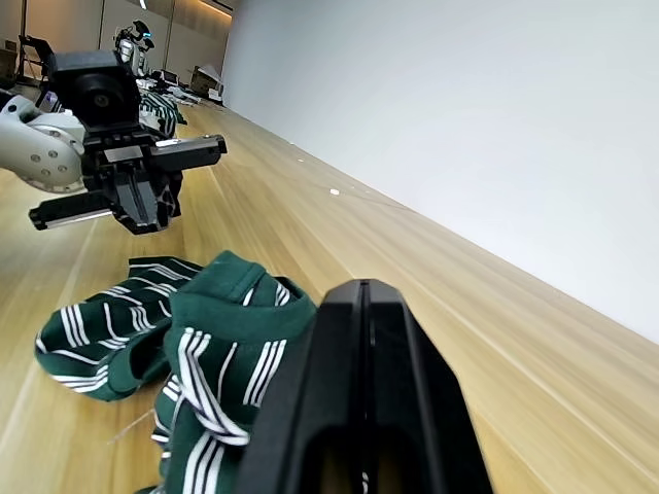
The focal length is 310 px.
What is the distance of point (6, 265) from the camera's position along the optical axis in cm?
26.0

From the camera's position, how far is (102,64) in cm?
24.4

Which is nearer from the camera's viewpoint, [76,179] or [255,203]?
[76,179]

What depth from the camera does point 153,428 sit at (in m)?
0.179

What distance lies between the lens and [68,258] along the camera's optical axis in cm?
29.4

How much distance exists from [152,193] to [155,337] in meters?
0.121

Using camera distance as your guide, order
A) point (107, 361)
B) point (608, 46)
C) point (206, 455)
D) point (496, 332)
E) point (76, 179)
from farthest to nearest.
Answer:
point (608, 46) → point (496, 332) → point (76, 179) → point (107, 361) → point (206, 455)

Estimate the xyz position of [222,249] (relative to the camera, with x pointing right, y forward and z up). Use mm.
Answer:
(-144, 401, 20)

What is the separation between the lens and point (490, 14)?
77.6cm

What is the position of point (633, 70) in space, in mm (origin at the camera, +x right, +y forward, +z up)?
(569, 578, 372)

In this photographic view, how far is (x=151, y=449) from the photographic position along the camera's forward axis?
169 millimetres

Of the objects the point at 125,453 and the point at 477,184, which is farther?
the point at 477,184

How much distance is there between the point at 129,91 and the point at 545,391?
50.2 cm

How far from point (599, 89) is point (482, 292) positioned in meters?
0.489

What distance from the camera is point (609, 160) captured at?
0.623 m

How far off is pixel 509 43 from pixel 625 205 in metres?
0.462

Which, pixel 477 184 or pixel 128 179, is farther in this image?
pixel 477 184

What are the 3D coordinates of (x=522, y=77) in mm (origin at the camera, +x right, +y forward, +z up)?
(439, 733, 440)

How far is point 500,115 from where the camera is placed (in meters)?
0.774

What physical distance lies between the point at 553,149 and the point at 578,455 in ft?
2.189

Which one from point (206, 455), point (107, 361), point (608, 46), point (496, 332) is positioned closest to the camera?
point (206, 455)

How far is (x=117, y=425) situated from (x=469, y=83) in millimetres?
987

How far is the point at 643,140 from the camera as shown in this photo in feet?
1.911
